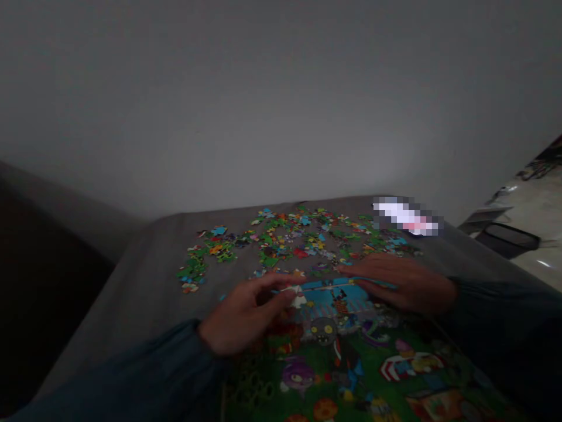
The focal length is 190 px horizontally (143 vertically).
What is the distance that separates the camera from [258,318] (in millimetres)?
187

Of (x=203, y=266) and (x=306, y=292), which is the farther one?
(x=203, y=266)

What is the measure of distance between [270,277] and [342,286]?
0.469 feet

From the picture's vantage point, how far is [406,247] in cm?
37.4

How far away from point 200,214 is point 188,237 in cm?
9.8

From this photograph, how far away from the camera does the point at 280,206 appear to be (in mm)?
502

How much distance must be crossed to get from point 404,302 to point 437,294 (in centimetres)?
3.8

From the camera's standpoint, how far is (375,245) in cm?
37.9

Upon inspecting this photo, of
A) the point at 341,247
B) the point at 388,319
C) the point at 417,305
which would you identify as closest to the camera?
the point at 417,305

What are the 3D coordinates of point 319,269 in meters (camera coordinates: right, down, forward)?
(0.069, 0.138, 0.328)

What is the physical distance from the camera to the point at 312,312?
26.2 cm

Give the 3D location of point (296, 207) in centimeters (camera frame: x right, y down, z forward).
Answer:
(4.1, -1.3, 50.3)

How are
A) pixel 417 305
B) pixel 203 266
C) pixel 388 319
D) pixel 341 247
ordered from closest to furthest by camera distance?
1. pixel 417 305
2. pixel 388 319
3. pixel 203 266
4. pixel 341 247

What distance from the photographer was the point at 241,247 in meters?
0.371

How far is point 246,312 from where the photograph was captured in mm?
188

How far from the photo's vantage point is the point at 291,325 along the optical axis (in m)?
0.247

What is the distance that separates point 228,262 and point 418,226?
44.4 cm

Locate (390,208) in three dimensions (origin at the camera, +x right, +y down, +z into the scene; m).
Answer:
(0.285, -0.008, 0.479)

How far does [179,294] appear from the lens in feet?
0.940

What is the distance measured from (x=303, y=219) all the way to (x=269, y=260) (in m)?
0.160

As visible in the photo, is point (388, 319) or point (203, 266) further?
point (203, 266)

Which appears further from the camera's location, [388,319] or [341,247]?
[341,247]

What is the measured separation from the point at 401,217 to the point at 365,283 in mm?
311
